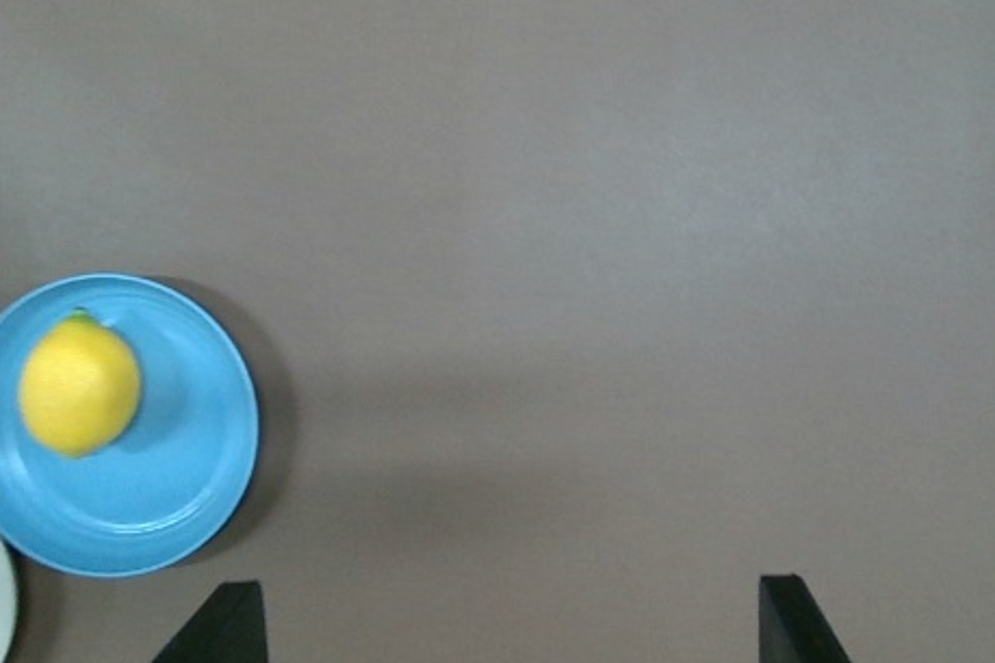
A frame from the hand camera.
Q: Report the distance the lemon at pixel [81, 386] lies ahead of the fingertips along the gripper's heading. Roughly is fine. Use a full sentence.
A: The lemon at pixel [81, 386] lies ahead of the gripper tips, along the gripper axis, by 34 centimetres.
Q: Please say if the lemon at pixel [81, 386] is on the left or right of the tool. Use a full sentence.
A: To bring the tool in line with the lemon at pixel [81, 386], nudge it left.
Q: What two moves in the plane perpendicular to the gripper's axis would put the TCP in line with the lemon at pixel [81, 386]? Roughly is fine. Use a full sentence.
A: Aligning the claw with the lemon at pixel [81, 386] in the tool frame takes 28 centimetres to the left and 4 centimetres down.
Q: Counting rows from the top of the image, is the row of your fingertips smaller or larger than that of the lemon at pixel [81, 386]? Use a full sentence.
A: The row number is larger for the fingertips.
